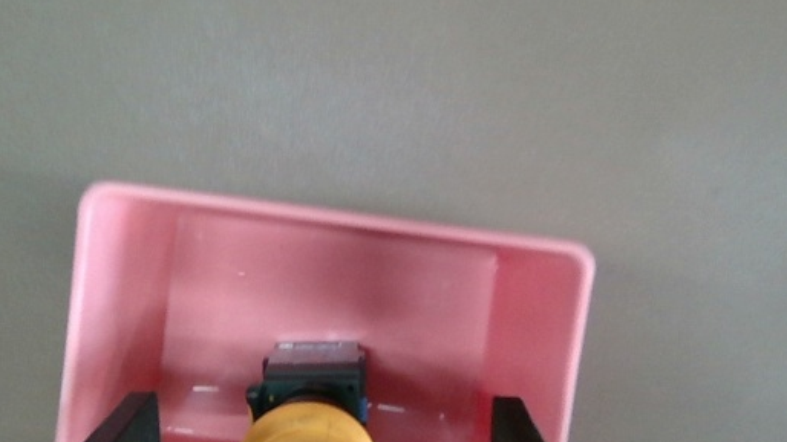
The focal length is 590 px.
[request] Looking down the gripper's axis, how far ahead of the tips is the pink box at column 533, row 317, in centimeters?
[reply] 4.4 centimeters
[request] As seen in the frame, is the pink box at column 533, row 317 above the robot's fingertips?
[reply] yes
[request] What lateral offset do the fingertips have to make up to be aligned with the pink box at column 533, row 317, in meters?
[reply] 0.068 meters right
